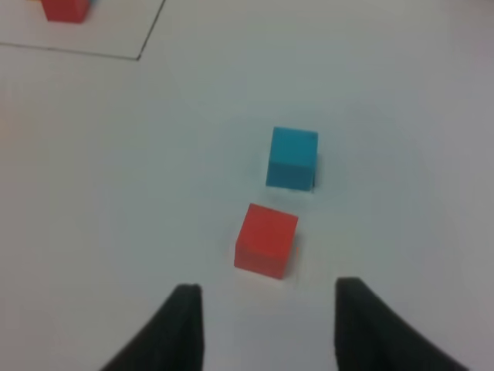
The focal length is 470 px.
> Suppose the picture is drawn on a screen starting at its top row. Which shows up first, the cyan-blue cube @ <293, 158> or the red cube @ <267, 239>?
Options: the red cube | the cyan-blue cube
the cyan-blue cube
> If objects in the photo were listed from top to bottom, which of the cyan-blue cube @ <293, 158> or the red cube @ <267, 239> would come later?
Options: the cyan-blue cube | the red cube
the red cube
